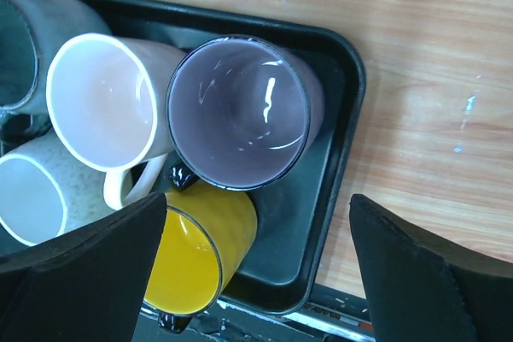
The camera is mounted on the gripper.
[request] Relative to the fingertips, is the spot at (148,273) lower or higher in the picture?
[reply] In the picture, the spot at (148,273) appears lower than the fingertips.
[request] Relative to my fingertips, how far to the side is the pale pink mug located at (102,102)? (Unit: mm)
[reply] 119 millimeters left or so.
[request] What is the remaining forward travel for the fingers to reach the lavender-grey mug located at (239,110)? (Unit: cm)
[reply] 12.0 centimeters more.
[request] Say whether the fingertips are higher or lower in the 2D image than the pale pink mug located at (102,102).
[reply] The fingertips are lower in the 2D image.
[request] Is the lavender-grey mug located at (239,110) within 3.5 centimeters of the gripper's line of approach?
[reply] No
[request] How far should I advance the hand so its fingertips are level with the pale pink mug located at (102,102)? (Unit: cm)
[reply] That'd be 11.1 centimeters.
